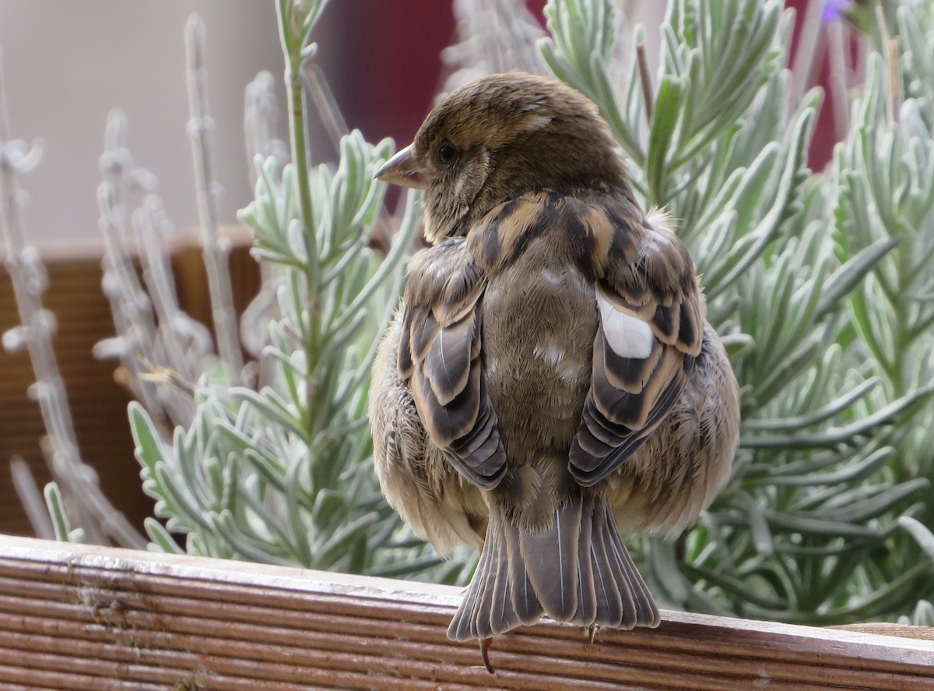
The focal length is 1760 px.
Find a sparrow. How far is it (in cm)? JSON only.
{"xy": [546, 363], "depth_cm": 36.6}
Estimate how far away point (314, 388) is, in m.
0.410
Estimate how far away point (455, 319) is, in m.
0.381
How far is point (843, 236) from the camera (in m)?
0.431
